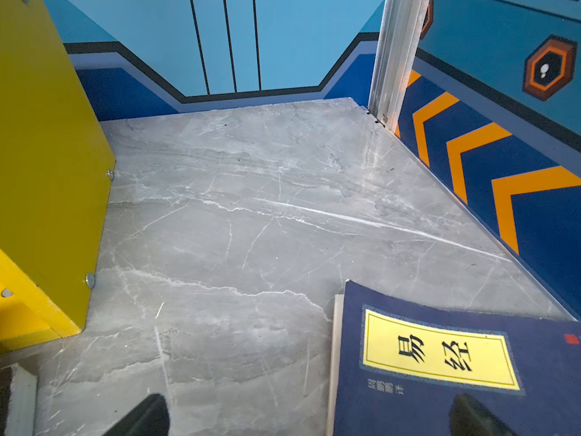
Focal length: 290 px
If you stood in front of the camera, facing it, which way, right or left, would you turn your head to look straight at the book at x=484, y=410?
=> left
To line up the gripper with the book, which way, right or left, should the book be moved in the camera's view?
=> left
